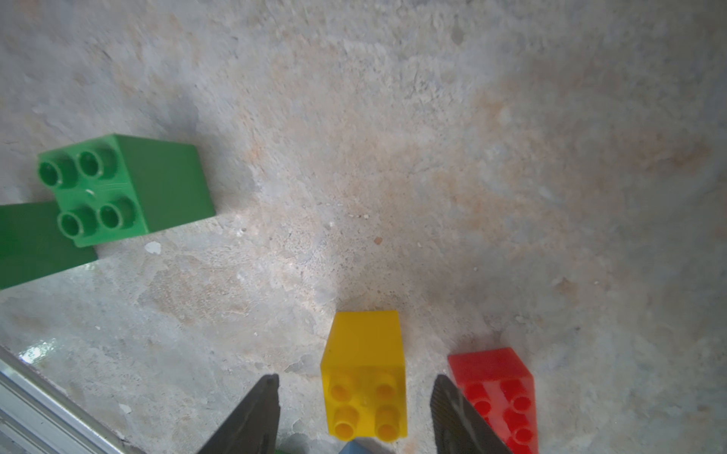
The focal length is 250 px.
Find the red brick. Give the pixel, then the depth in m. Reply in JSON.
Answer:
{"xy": [495, 392], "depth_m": 0.114}

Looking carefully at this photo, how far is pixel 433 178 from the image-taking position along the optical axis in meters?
0.113

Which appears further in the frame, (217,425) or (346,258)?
(217,425)

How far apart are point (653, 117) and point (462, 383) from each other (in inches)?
5.00

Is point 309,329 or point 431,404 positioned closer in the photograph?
point 431,404

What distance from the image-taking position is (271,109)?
0.113 metres

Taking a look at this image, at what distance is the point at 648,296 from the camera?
11.5 centimetres

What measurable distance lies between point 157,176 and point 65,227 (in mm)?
41

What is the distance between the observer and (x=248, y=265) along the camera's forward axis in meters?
0.131

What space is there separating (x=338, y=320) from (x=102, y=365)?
156 millimetres

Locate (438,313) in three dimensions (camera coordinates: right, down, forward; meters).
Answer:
(0.042, 0.035, 0.127)

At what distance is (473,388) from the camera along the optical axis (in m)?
0.115

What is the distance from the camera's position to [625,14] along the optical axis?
0.308ft

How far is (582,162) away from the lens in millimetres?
106

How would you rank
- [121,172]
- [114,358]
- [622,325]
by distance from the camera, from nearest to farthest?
[121,172] → [622,325] → [114,358]

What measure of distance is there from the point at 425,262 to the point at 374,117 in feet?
0.216

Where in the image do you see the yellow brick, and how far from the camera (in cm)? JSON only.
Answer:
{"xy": [364, 373], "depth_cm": 9.3}

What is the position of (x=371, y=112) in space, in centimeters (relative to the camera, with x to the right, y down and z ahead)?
(0.7, -5.1, 11.0)

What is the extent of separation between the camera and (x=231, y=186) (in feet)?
0.404
